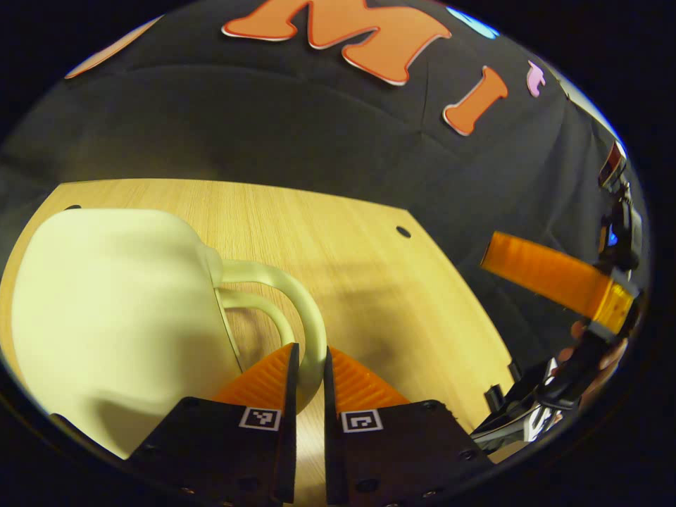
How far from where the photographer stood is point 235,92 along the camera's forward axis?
25.0 centimetres

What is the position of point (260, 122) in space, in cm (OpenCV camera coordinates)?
(-12.8, -26.5, 31.8)

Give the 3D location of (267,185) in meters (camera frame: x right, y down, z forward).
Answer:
(-0.145, -0.165, 0.440)

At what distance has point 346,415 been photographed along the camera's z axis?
69mm

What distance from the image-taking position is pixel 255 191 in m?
0.411

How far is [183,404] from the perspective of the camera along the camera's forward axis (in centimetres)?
5.6

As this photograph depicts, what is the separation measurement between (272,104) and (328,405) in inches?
17.06

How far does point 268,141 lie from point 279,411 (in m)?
0.434

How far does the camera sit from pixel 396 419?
0.064 m

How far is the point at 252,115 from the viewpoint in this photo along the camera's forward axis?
30.1cm

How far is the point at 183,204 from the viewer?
308 millimetres

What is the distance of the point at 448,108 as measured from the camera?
1.130ft

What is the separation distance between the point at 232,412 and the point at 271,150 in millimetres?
437

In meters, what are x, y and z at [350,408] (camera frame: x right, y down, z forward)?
(0.008, 0.079, 0.079)

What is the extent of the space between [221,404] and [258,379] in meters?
0.033

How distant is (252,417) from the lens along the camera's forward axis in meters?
0.060
